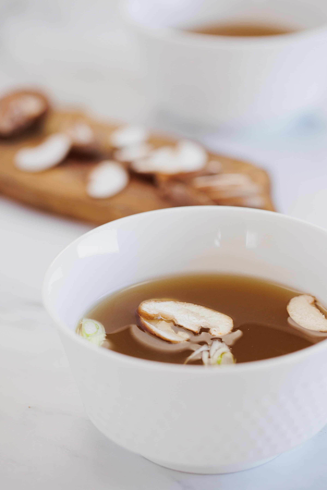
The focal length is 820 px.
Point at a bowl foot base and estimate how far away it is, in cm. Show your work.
Position in the image: (213, 468)
Edge pixels: (149, 460), (276, 455)
Span in the image = sqrt((276 - 149)**2 + (460 - 455)**2) = 127 px
True span ~ 5.1 cm
Depth = focal length * true span / span in the image = 820 * 5.1 / 127 = 32.9 cm
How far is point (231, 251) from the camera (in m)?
0.39
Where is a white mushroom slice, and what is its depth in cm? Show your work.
Position in the image: (187, 316)
Edge pixels: (139, 306), (232, 326)
Span in the image = sqrt((232 - 139)**2 + (326 - 306)**2) = 95 px
True span ~ 4.2 cm
Depth = focal length * true span / span in the image = 820 * 4.2 / 95 = 36.3 cm
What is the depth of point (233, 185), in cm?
51.0
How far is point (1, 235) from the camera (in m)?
0.51
